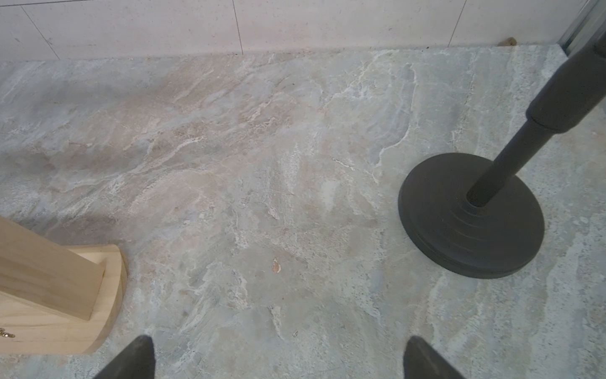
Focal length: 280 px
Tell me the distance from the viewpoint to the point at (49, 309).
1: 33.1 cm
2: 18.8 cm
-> 2
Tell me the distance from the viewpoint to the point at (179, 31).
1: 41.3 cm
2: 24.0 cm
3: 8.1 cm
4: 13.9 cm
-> 1
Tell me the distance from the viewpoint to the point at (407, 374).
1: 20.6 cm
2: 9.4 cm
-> 2
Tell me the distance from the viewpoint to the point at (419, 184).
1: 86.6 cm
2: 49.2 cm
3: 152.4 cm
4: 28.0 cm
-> 4
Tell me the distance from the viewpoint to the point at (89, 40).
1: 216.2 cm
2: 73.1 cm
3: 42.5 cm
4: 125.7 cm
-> 3
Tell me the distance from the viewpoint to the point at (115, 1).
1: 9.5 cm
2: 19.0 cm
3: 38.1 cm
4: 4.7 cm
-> 3
